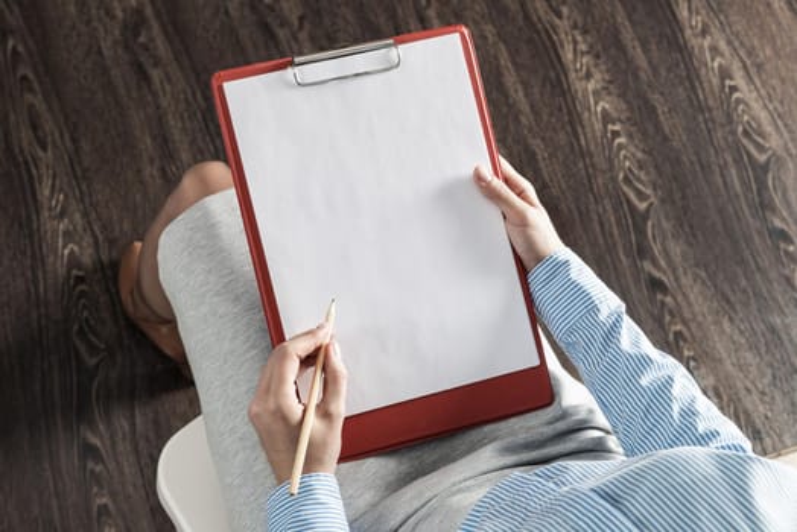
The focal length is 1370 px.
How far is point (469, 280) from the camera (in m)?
1.212
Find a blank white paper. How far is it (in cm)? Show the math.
Location: (385, 222)
Edges: (288, 70), (455, 386)
Size in the image = √((455 − 288)² + (386 − 70)²) = 357 px
True size ≈ 31.4 cm
Depth = focal length × true size / size in the image = 1370 × 31.4 / 357 = 120.5 cm
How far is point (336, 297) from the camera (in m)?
1.193
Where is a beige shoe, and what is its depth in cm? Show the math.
Location: (136, 313)
Edges: (122, 254), (181, 368)
Size in the image = √((181 − 122)² + (368 − 254)²) = 128 px
True size ≈ 15.1 cm
Depth = focal length × true size / size in the image = 1370 × 15.1 / 128 = 161.6 cm
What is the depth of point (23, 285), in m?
1.638
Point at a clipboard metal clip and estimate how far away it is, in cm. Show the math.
Location: (349, 52)
Edges: (292, 72), (400, 52)
Size in the image = √((400 − 292)² + (72 − 52)²) = 110 px
True size ≈ 9.6 cm
Depth = focal length × true size / size in the image = 1370 × 9.6 / 110 = 119.6 cm
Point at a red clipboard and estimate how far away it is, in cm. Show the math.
Location: (425, 406)
Edges: (276, 60), (461, 427)
Size in the image = √((461 − 276)² + (427 − 60)²) = 411 px
True size ≈ 36.7 cm
Depth = focal length × true size / size in the image = 1370 × 36.7 / 411 = 122.3 cm
